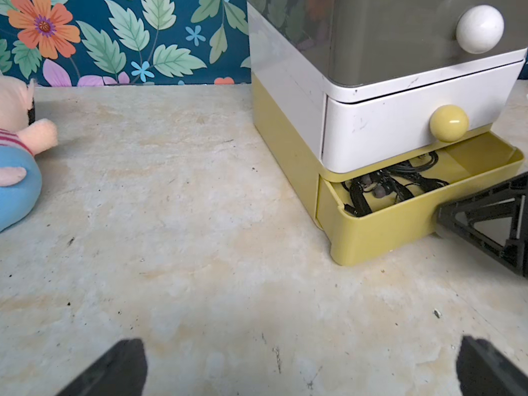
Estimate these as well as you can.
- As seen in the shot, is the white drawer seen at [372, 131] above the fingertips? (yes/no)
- yes
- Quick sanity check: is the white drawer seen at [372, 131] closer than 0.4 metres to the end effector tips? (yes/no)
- yes
